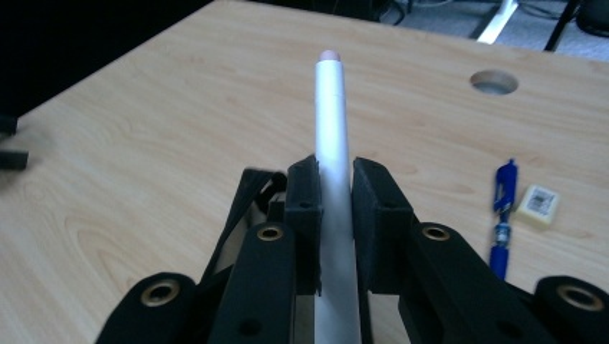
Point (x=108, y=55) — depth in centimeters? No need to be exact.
80
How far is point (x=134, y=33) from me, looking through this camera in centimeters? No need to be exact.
85
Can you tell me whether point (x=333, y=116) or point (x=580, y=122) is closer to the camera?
point (x=333, y=116)
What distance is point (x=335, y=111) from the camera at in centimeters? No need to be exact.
13
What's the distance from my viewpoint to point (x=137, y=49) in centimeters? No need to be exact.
55
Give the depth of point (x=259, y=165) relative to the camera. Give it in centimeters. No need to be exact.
33
